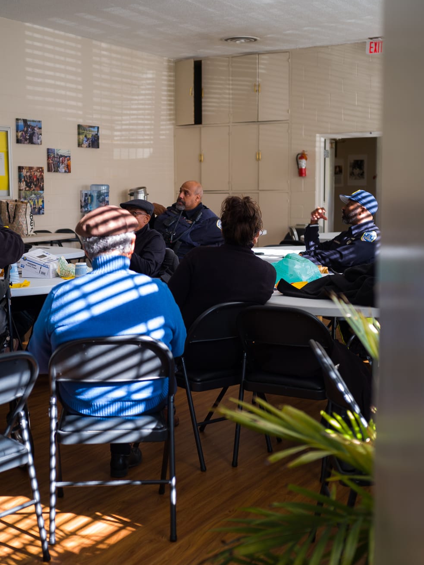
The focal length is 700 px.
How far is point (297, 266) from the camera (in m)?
4.102
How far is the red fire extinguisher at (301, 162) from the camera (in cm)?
951.6
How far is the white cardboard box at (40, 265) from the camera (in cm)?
435.5
